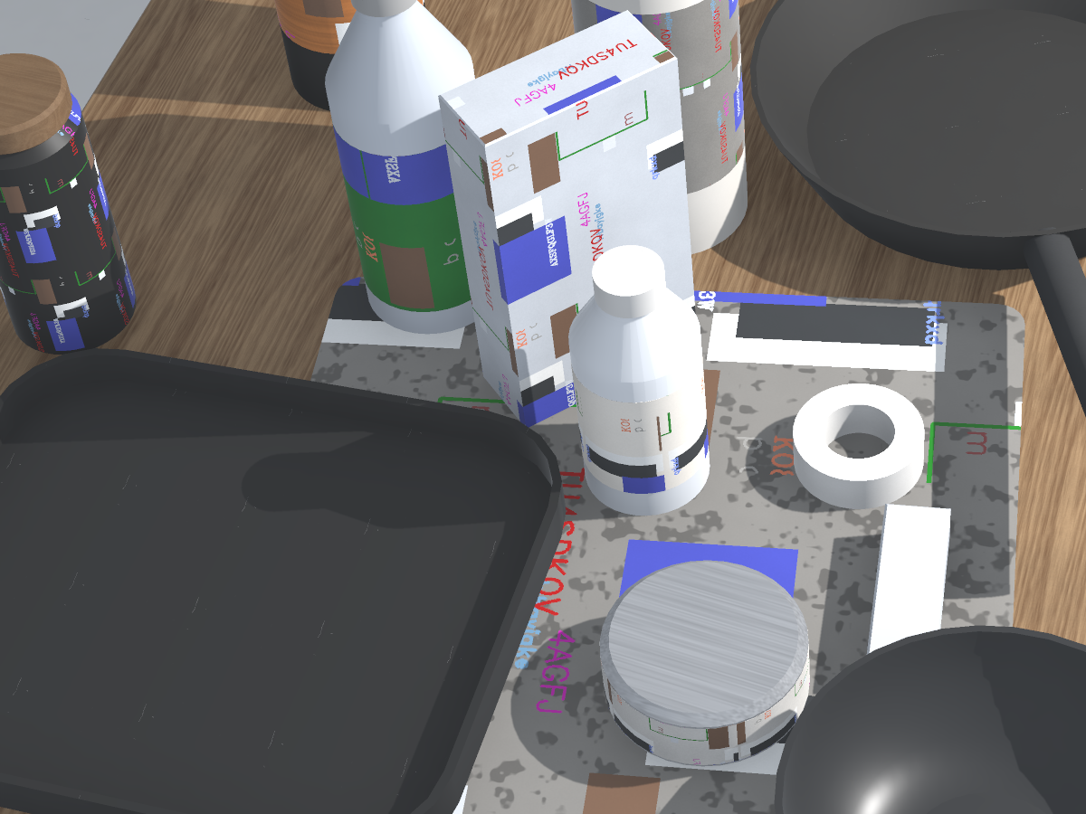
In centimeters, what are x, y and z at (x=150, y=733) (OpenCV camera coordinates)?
(-16.4, 13.7, 108.1)

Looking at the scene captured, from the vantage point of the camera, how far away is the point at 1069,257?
1.16 metres

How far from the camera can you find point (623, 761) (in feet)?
3.46

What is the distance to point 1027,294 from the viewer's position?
1.21 metres

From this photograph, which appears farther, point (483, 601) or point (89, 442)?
point (89, 442)

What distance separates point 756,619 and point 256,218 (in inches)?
15.00

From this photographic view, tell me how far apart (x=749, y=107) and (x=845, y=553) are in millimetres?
296

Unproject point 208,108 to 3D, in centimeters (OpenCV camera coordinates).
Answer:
(-17.5, -15.6, 135.5)

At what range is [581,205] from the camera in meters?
1.11

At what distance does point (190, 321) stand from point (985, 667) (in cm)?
43.6

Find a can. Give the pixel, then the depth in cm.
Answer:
[705, 663], 103.9 cm

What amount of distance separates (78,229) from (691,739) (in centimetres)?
38.0

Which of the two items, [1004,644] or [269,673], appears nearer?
[1004,644]

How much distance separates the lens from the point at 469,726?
1.05m

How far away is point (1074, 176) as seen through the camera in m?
1.25

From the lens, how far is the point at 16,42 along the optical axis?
101.26 inches

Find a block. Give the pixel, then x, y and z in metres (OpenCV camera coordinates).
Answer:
[909, 573], at (0.153, 0.070, 1.077)

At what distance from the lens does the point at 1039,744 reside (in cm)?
102.6

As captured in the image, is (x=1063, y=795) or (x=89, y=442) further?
(x=89, y=442)
